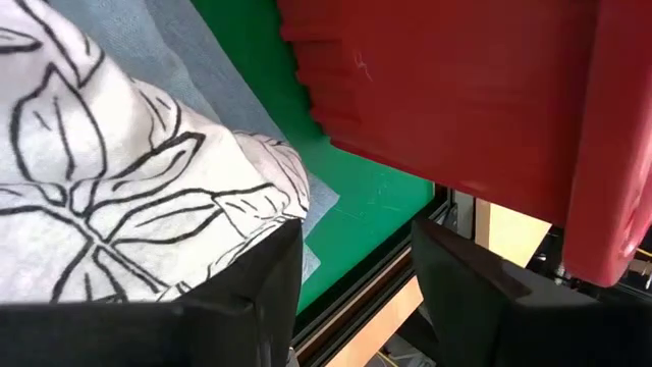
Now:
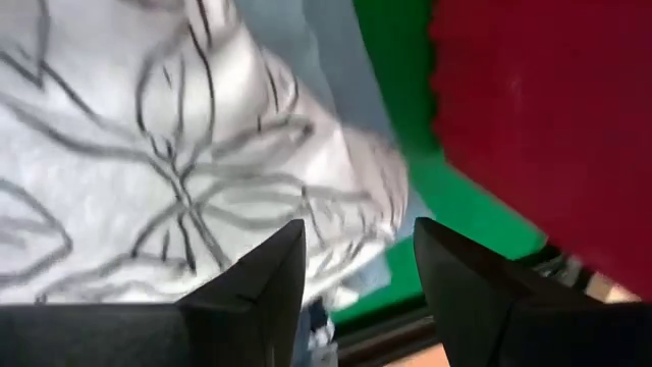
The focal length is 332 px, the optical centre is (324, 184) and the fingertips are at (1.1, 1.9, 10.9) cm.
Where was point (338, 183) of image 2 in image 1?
[241, 181]
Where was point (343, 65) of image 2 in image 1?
[212, 80]
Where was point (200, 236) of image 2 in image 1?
[122, 267]
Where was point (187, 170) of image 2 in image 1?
[89, 208]
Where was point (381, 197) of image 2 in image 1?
[284, 184]
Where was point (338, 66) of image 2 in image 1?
[210, 80]
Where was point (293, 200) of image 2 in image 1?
[205, 208]
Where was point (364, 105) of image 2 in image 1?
[245, 111]
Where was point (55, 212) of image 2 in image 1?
out of view
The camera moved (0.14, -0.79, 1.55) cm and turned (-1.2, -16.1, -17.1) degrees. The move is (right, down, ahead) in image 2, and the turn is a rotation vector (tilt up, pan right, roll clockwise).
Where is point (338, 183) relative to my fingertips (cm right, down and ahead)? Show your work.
Match in image 1: (241, 181)
Lens distortion: small
Without the rotation = (241, 181) rotated by (1.2, 16.1, 17.1) degrees = (340, 164)
Parallax in y = 164 - 183 = -19 px
Pixels from centre = 164 - 184 = -20 px
Depth = (focal length × move down - pixels from centre × move ahead) / parallax = (332 × (-0.79) - (-20) × 1.55) / (-19) = (-262.28 - (-31)) / (-19) = -231.28 / (-19) = 12.2 cm
Right of the camera = (x - centre x) × depth / focal length = (338 - 324) × 12.2 / 332 = 0.5 cm
Down from the camera = (y - centre y) × depth / focal length = (183 - 184) × 12.2 / 332 = 0.0 cm
Offset = (right, down, depth) - fingertips = (0.5, 0.0, 12.2) - (1.1, 1.9, 10.9) = (-0.6, -1.9, 1.3) cm
Between the fingers? no
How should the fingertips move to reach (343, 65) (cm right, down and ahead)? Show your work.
Match in image 1: (212, 80)
Lens distortion: small
Without the rotation = (212, 80) rotated by (1.2, 16.1, 17.1) degrees = (342, 63)
Parallax in y = 63 - 65 = -2 px, too small to triangulate
Estimated depth ≈ 16.3 cm
Right of the camera = (x - centre x) × depth / focal length = (343 - 324) × 16.3 / 332 = 0.9 cm
Down from the camera = (y - centre y) × depth / focal length = (65 - 184) × 16.3 / 332 = -5.8 cm
Offset = (right, down, depth) - fingertips = (0.9, -5.8, 16.3) - (1.1, 1.9, 10.9) = (-0.2, -7.7, 5.4) cm
Between the fingers? no
